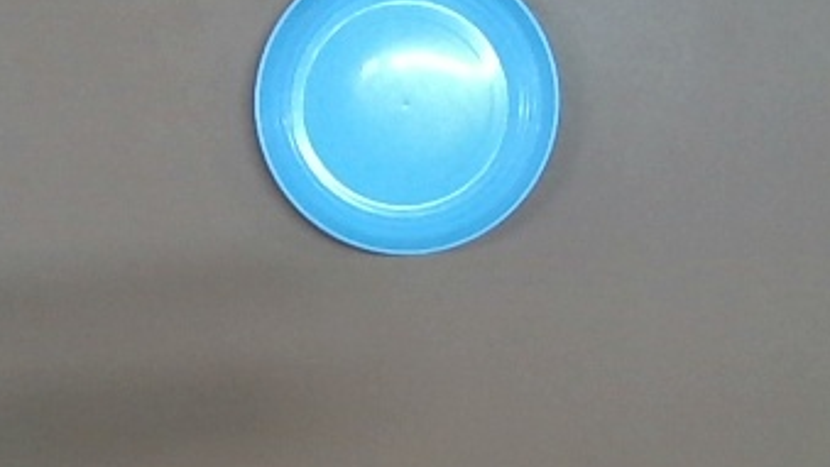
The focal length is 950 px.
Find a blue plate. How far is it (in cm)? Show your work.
Position in the image: (407, 74)
Endpoints: (255, 102), (557, 102)
Apparent span = 557 - 255 = 302 px
Actual span: about 19.6 cm
Depth = focal length * actual span / apparent span = 950 * 19.6 / 302 = 61.7 cm
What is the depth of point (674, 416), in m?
0.657
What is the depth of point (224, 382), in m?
0.662
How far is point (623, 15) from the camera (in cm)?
62.8
